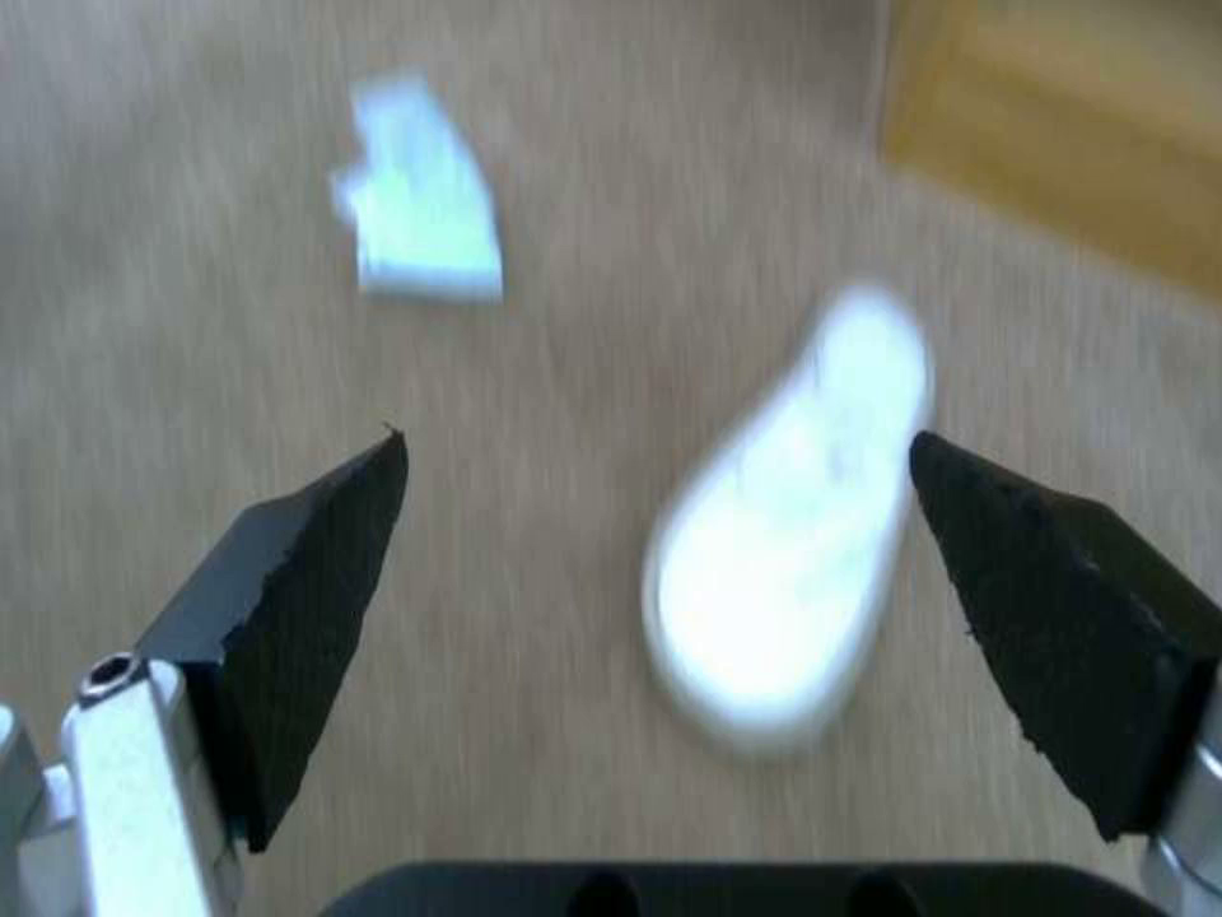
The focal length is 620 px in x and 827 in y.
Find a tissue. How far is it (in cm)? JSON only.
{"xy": [428, 224], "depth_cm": 42.9}
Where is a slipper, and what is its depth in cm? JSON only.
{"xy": [789, 586], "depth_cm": 35.6}
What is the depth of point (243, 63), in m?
0.470
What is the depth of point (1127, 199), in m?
0.483
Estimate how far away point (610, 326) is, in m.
0.429
